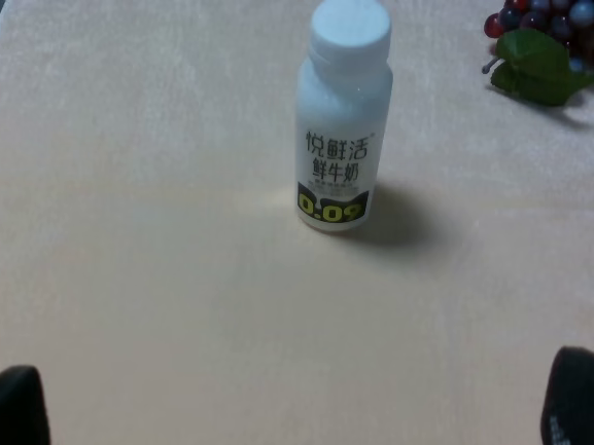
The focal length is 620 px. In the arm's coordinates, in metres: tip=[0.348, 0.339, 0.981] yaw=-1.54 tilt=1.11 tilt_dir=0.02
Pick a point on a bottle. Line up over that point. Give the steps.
Bottle: at (344, 135)
Spot straight below the gripper: below the image
Error right in the image ≈ 0.039 m
Error up in the image ≈ 0.202 m
Image right, in the arm's axes = (cos(yaw), sin(yaw)) = (cos(-1.54), sin(-1.54)) = (0.031, -1.000)
Image up, in the arm's axes = (-sin(yaw), cos(yaw)) = (1.000, 0.031)
Move = error right × image right + error up × image up = 0.039 × (0.031, -1.000) + 0.202 × (1.000, 0.031) = (0.203, -0.033) m
Goal = tip + move = (0.348, 0.339) + (0.203, -0.033) = (0.551, 0.306) m
Length of the move = √(0.203² + (-0.033)²) = 0.206 m
Lined up before moving (within 0.02 m)? 0.206 ≥ 0.02, so no
